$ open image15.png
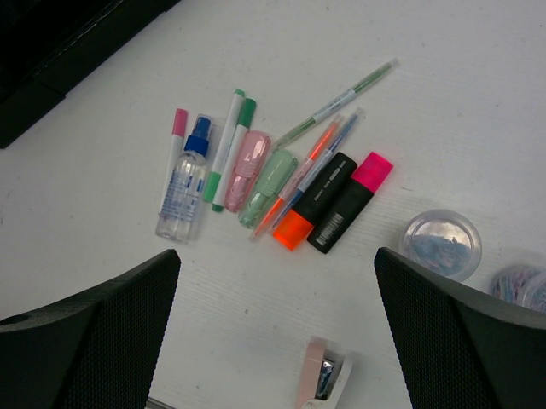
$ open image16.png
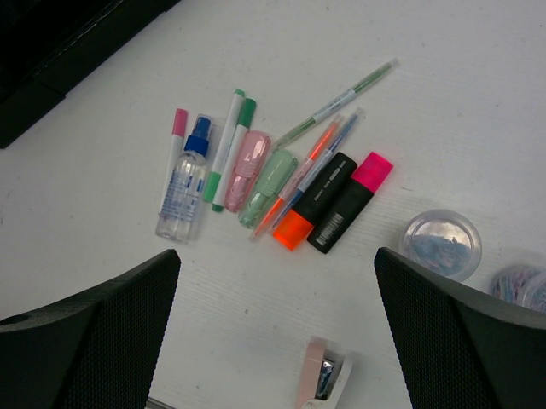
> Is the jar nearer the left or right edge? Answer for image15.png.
right
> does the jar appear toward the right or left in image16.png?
right
